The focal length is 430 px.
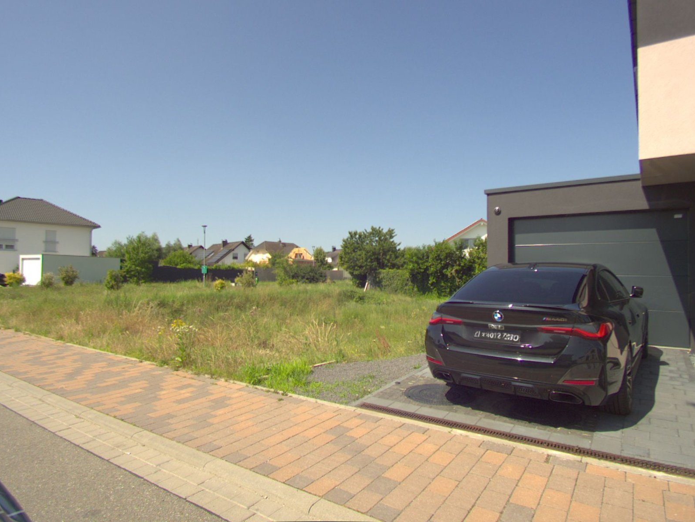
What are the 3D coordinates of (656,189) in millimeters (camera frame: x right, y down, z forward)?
(4980, -1133, 7285)

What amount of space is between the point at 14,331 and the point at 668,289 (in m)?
13.6

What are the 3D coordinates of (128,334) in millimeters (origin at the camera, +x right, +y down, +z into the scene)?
(-4912, 1595, 9452)

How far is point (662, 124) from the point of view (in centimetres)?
564

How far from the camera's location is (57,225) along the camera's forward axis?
1563 inches

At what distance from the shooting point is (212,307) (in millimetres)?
21370

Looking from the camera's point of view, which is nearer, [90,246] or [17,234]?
[17,234]

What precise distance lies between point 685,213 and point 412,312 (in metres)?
22.1

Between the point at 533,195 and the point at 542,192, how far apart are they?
166mm

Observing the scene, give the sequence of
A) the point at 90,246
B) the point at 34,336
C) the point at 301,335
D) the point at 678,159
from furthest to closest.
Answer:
1. the point at 90,246
2. the point at 301,335
3. the point at 34,336
4. the point at 678,159

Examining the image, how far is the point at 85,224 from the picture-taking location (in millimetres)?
42204

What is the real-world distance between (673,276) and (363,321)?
1758 cm

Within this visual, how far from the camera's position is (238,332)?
17757mm

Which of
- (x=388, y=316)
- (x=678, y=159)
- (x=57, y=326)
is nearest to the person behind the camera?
(x=678, y=159)

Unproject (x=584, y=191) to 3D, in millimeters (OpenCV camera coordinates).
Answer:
(4150, -1178, 7836)

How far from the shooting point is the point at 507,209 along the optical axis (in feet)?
27.8

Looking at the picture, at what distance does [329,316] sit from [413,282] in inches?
830

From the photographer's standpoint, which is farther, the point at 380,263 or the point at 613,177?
the point at 380,263

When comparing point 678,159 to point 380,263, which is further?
point 380,263

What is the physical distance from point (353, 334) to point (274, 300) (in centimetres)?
882

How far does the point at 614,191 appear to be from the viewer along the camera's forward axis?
7607 mm

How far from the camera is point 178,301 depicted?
20379 millimetres

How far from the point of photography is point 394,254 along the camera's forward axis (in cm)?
4745
